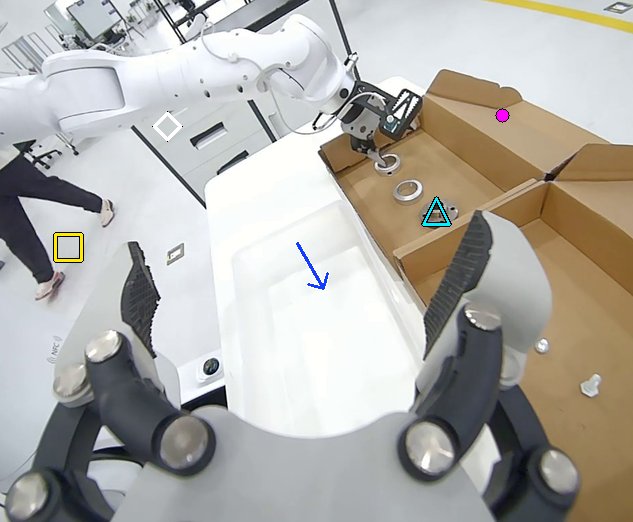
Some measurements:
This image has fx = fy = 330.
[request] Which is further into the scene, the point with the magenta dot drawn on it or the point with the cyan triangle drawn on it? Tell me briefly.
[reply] The point with the magenta dot drawn on it is further away.
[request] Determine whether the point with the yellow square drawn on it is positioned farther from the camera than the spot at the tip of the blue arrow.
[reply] yes
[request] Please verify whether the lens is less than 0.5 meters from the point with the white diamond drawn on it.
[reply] no
